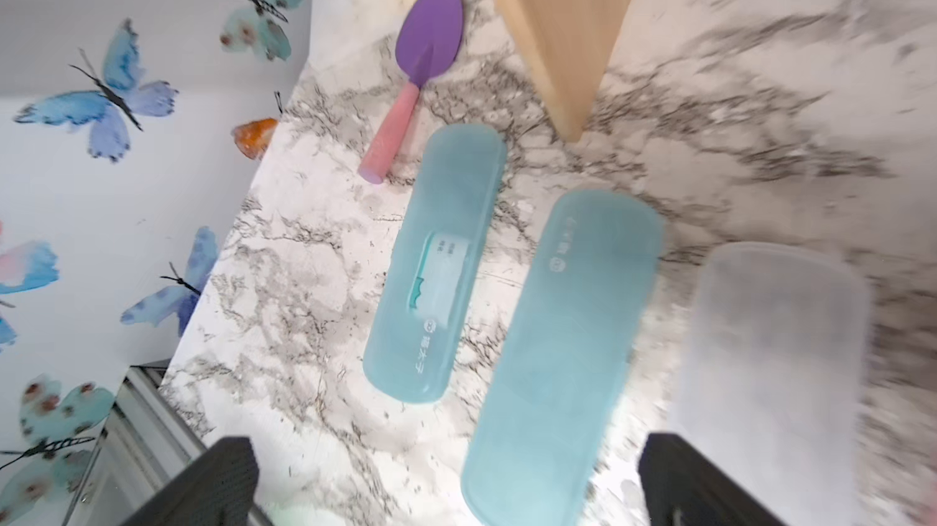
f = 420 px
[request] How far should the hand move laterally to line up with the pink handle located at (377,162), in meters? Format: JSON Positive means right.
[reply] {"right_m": -0.06}
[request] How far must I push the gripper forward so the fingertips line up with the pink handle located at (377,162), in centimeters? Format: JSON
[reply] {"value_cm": 30}
